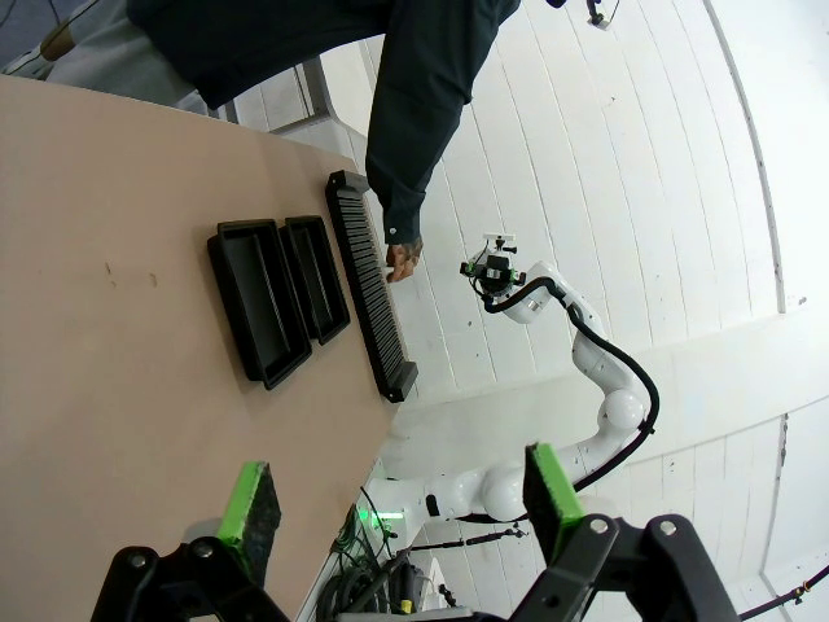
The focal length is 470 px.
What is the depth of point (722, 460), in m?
2.038
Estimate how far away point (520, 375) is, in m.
2.095
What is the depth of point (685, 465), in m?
2.082
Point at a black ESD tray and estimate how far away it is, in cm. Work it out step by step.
Location: (246, 252)
Endpoints: (237, 222), (283, 379)
Apparent span = √((283 - 237)² + (379 - 222)²) = 164 px
Actual span ≈ 18.9 cm
Depth = focal length × actual span / apparent span = 470 × 18.9 / 164 = 54.2 cm
